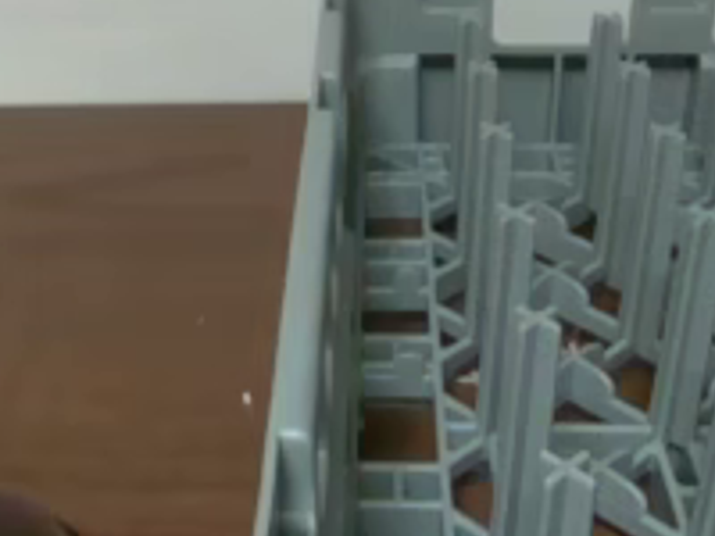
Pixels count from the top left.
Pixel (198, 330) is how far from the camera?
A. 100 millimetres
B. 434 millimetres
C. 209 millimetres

B

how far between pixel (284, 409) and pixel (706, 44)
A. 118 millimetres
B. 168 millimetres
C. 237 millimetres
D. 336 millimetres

D

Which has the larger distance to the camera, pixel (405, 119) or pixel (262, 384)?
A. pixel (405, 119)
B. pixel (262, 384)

A

